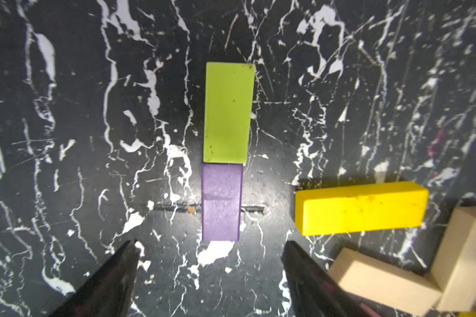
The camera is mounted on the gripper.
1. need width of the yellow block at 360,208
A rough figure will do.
3 cm
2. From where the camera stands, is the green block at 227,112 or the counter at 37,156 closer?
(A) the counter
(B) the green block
(B) the green block
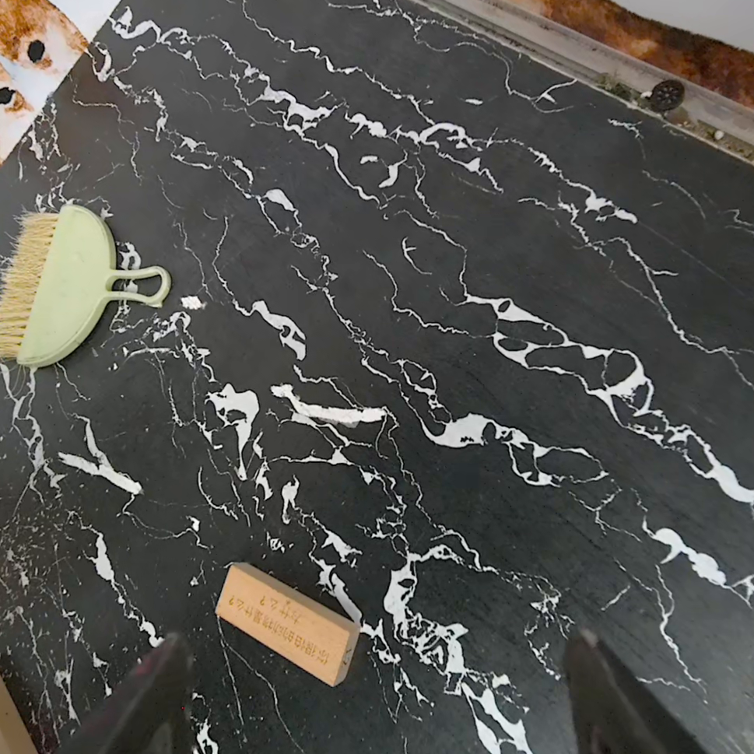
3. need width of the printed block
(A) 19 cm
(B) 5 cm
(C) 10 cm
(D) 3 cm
(D) 3 cm
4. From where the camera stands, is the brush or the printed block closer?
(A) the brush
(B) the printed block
(B) the printed block
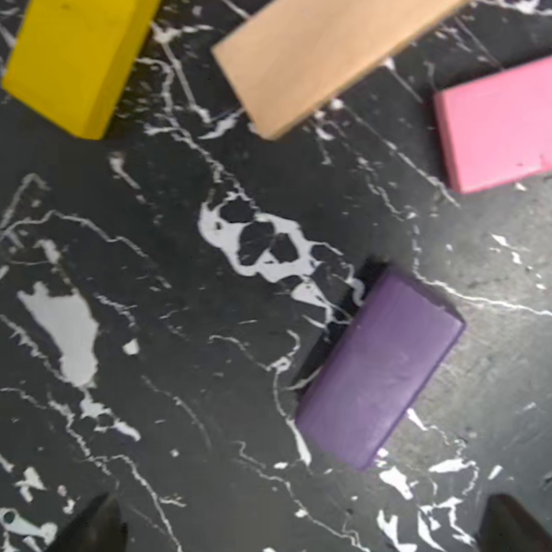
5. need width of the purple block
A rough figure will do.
3 cm
